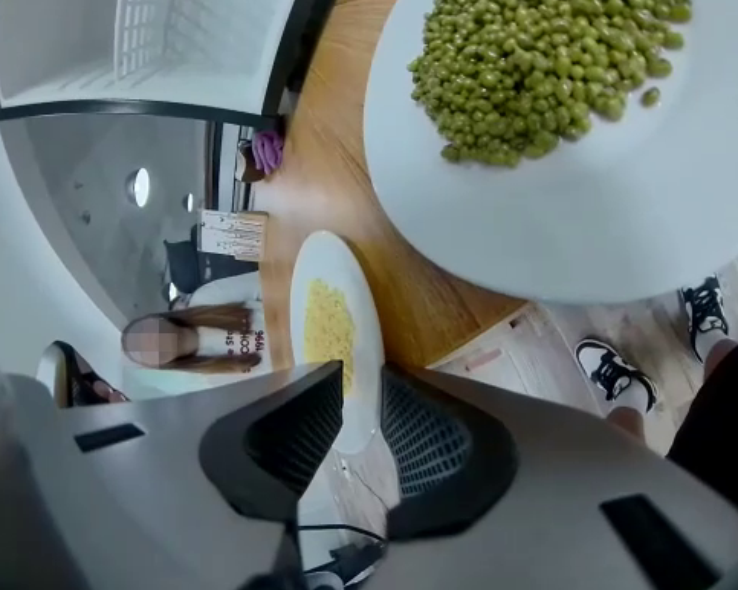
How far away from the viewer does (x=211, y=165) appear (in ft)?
3.080

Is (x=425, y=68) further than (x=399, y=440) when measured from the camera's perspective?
No

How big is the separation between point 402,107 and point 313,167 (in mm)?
148

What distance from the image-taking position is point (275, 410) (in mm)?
69

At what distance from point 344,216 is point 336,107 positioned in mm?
99

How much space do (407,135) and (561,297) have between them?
0.266ft

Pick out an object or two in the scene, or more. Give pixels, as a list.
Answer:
- pea plate (590, 66)

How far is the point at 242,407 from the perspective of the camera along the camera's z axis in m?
0.068

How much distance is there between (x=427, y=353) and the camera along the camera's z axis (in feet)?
0.352

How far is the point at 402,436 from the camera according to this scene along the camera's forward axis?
98 millimetres

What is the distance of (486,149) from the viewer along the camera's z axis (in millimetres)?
58

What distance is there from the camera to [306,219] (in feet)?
0.747

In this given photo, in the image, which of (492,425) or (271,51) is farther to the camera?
(271,51)

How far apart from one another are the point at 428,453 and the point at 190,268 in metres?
1.331

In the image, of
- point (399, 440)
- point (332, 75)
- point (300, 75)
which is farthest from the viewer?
point (300, 75)

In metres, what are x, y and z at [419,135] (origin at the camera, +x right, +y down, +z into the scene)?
(0.021, -0.062, 0.077)

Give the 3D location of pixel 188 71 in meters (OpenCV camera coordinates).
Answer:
(-0.224, -0.265, 0.154)

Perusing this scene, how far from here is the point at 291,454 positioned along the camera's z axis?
78 mm
